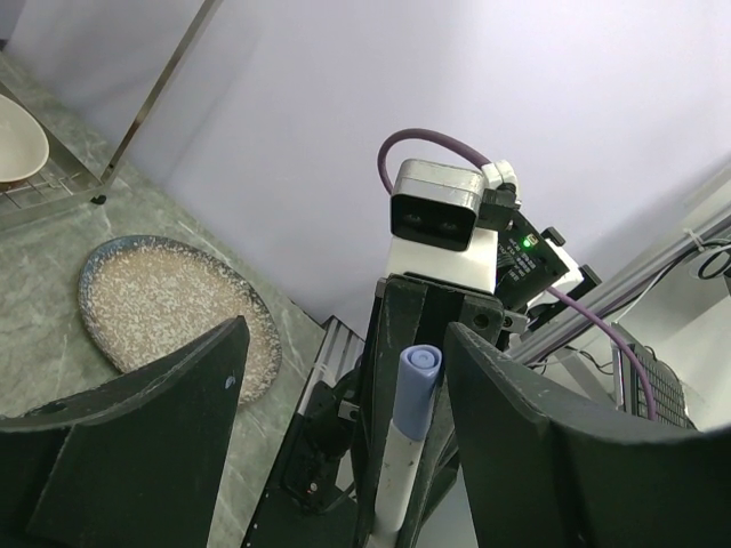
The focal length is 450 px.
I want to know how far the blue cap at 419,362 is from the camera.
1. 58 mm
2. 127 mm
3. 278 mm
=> 2. 127 mm
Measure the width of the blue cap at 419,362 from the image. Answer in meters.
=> 0.011 m
